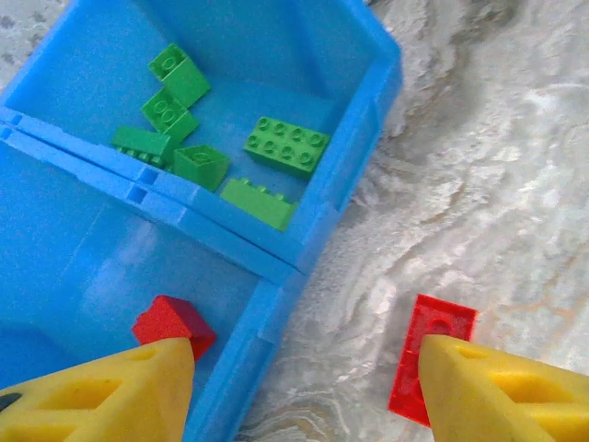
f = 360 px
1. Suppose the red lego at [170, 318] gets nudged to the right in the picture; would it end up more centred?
Yes.
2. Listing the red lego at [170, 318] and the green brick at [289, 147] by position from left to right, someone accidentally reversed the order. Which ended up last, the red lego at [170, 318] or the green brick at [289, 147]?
The red lego.
